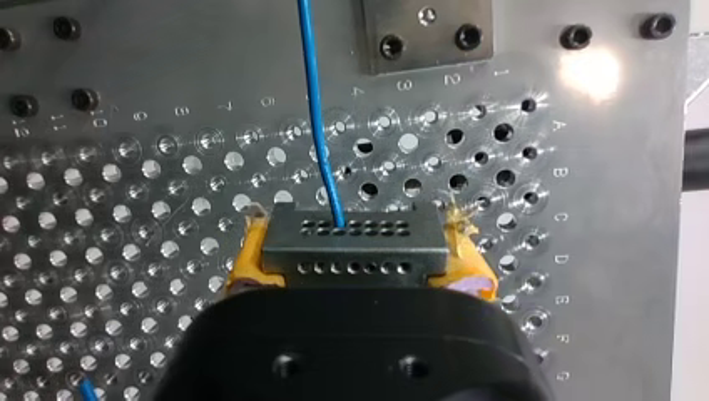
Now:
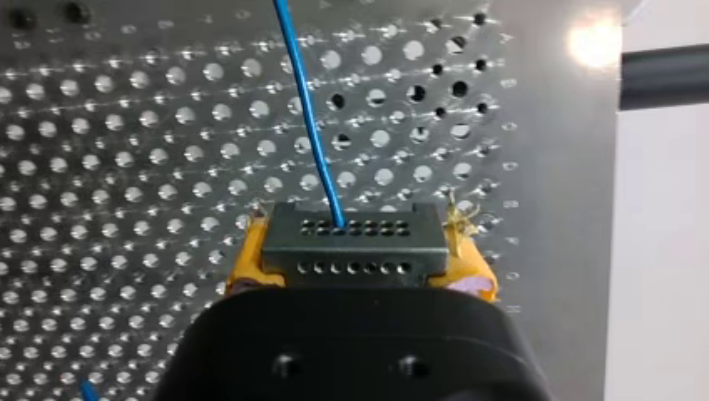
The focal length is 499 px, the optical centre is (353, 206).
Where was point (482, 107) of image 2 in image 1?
[531, 197]
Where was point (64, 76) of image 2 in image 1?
[67, 163]
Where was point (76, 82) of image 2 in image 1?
[79, 171]
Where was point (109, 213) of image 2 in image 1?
[115, 310]
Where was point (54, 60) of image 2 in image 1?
[56, 148]
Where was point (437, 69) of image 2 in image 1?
[480, 156]
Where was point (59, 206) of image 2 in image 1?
[59, 303]
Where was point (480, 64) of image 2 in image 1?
[529, 150]
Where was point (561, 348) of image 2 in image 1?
out of view
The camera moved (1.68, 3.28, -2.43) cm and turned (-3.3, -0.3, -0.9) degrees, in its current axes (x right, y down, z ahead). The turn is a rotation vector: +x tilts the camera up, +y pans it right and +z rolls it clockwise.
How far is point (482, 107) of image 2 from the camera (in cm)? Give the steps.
In image 1: (531, 197)
Lens distortion: small
With the camera's turn undone = (531, 197) rotated by (3.3, 0.3, 0.9) degrees = (535, 171)
Disparity in y = 171 - 107 = 64 px
Pixels from centre = 171 - 206 = -35 px
Depth = (focal length · move down - pixels from centre · move ahead) / disparity = (499 · 3.28 - (-35) · (-2.43)) / 64 = (1636.72 - 85.05) / 64 = 1551.67 / 64 = 24.2 cm
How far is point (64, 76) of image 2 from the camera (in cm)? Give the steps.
In image 1: (67, 163)
Lens distortion: small
With the camera's turn undone = (67, 163) rotated by (3.3, 0.3, 0.9) degrees = (69, 130)
Disparity in y = 130 - 76 = 54 px
Pixels from centre = 130 - 206 = -76 px
Depth = (focal length · move down - pixels from centre · move ahead) / disparity = (499 · 3.28 - (-76) · (-2.43)) / 54 = (1636.72 - 184.68) / 54 = 1452.04 / 54 = 26.9 cm
